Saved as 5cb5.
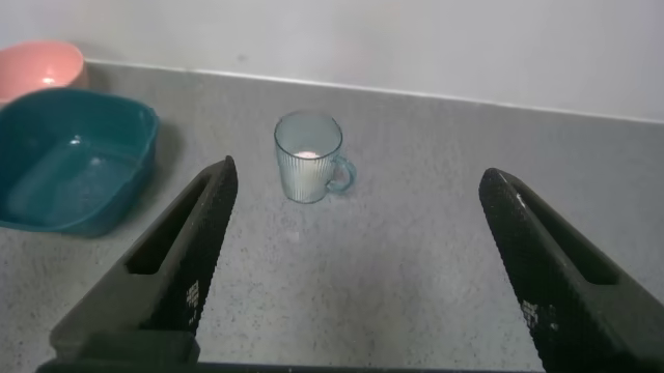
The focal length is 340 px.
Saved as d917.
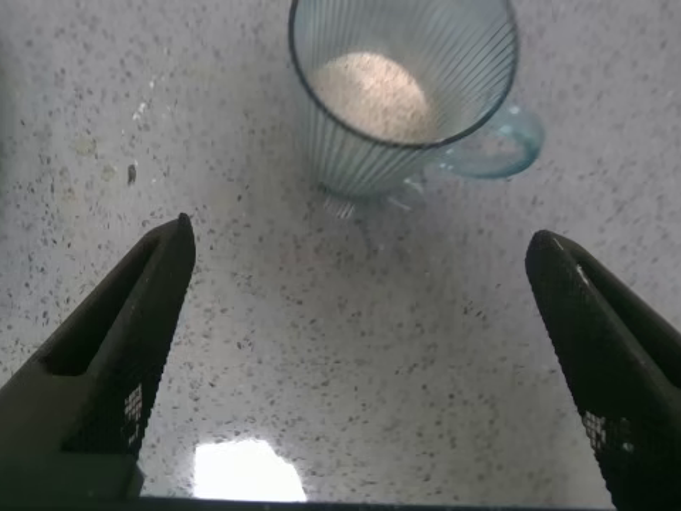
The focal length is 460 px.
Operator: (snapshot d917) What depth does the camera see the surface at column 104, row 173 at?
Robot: 24.9 cm
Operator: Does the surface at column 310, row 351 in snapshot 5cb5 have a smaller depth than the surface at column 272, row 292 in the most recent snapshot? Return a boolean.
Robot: false
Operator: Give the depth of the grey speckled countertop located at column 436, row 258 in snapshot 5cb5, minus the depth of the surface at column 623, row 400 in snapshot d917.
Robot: 37.1 cm
